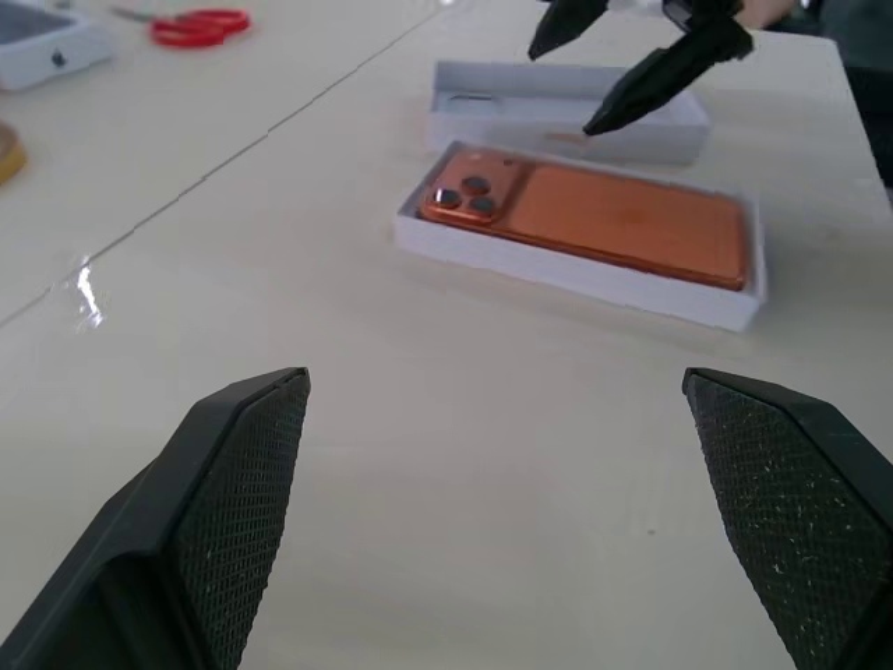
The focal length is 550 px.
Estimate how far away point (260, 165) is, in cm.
34.2
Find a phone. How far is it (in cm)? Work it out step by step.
Pixel: (628, 222)
Edges: (432, 180), (746, 247)
Size in the image = √((746 - 432)² + (247 - 180)²) = 321 px
True size ≈ 15.8 cm
Depth = focal length · true size / size in the image = 550 · 15.8 / 321 = 27.1 cm
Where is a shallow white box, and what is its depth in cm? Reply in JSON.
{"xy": [699, 303], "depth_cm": 24.7}
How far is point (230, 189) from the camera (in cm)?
32.3
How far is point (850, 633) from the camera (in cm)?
6.1
